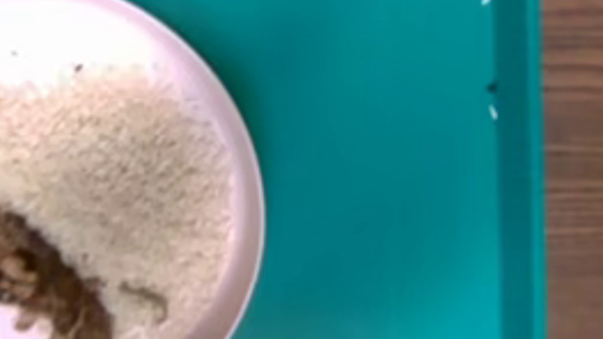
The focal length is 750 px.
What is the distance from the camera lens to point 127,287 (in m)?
0.308

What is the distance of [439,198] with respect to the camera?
0.317 meters

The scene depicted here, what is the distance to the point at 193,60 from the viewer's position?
0.293 metres

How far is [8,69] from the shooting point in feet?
0.976

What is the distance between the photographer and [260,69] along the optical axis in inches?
12.00

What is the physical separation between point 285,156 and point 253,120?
2.0cm

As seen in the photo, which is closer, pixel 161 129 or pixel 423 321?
pixel 161 129

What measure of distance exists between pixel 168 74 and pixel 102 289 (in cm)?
8.9

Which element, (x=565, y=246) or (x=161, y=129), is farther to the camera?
(x=565, y=246)

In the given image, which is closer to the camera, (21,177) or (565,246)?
(21,177)

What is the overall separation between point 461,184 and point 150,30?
143 millimetres

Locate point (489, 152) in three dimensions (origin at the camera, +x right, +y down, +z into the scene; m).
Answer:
(0.081, -0.007, 0.314)

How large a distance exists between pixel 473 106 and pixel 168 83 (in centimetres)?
12.6

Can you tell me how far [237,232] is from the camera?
31.1 centimetres

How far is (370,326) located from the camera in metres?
0.328

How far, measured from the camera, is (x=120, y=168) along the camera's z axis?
30.0 cm

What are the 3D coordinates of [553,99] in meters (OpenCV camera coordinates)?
(0.109, -0.030, 0.311)

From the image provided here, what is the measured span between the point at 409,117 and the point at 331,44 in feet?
0.147

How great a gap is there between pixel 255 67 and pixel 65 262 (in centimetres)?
10.5

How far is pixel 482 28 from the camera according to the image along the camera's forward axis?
30.3 cm

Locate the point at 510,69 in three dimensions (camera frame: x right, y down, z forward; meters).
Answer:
(0.087, -0.041, 0.301)
